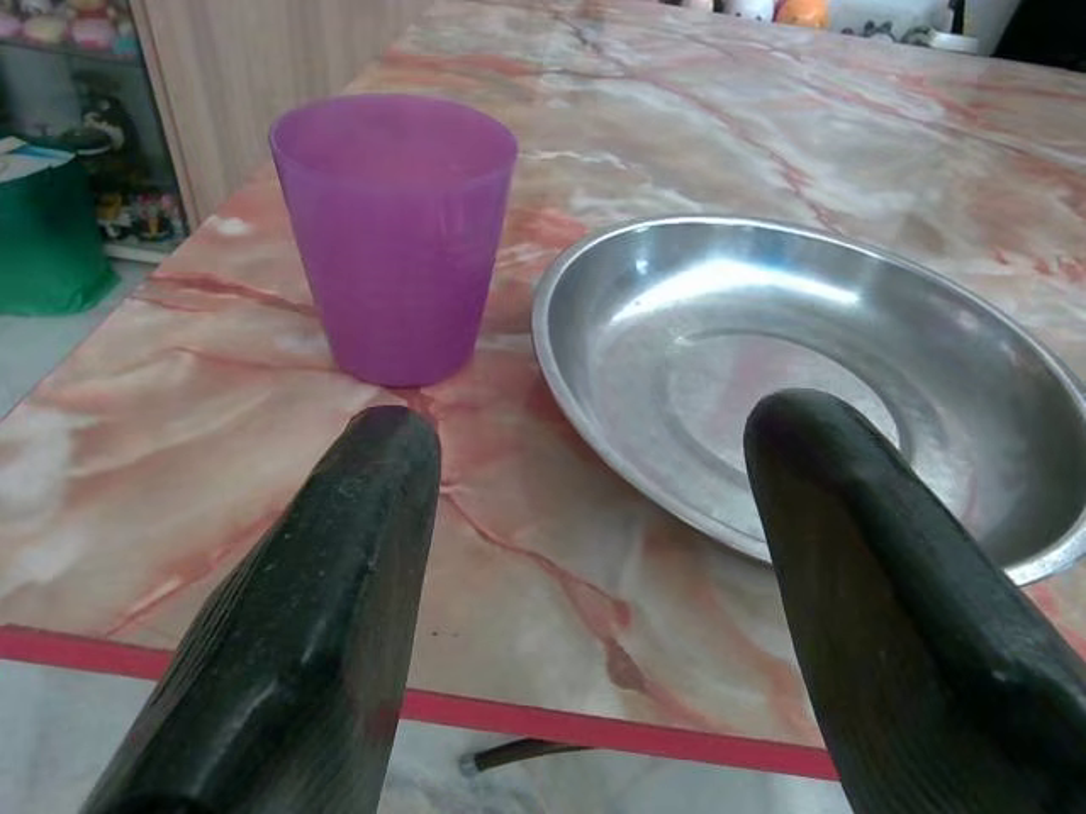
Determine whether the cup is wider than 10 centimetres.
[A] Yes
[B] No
B
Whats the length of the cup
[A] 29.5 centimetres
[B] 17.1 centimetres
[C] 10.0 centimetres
C
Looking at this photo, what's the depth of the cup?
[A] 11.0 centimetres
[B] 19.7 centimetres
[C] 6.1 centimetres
B
